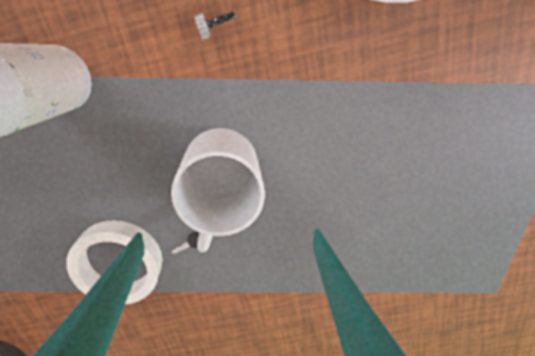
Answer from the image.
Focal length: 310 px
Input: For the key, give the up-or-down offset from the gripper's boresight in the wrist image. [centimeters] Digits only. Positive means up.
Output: -11.4
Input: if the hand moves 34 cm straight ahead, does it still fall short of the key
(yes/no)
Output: no
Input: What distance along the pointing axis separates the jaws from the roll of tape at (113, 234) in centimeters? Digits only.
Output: 13.4
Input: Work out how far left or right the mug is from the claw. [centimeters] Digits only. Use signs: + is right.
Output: -1.7
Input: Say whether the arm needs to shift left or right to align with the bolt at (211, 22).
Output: left
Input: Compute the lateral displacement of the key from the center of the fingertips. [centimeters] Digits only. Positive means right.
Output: -5.1
